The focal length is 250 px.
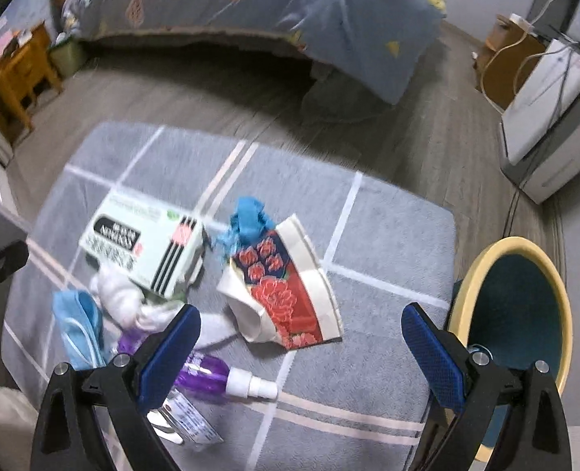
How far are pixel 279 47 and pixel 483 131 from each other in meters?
0.81

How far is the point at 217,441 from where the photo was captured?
0.470 ft

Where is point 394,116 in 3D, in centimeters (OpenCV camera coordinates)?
(31.1, -36.0, 64.7)

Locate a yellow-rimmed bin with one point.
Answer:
(512, 319)

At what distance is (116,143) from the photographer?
10.24 inches

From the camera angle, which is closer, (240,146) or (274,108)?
(240,146)

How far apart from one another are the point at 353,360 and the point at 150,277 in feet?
0.59

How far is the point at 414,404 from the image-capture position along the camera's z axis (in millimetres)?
159

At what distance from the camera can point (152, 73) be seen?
0.70m

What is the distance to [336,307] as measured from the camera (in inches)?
7.01

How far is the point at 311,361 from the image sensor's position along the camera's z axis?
0.590ft

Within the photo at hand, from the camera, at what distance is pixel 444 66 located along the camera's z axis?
0.93 meters

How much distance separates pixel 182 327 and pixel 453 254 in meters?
0.25

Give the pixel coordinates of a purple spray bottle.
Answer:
(219, 378)

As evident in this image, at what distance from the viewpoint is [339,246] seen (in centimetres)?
22.0

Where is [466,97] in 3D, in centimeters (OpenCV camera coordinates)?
(79.0, -63.4, 79.7)

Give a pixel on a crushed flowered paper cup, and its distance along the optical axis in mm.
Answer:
[284, 294], 177 mm

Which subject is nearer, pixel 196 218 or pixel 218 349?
pixel 218 349

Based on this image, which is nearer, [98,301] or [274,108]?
[98,301]

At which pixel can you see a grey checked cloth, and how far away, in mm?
[345, 400], 165 mm

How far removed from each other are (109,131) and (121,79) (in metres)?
0.78
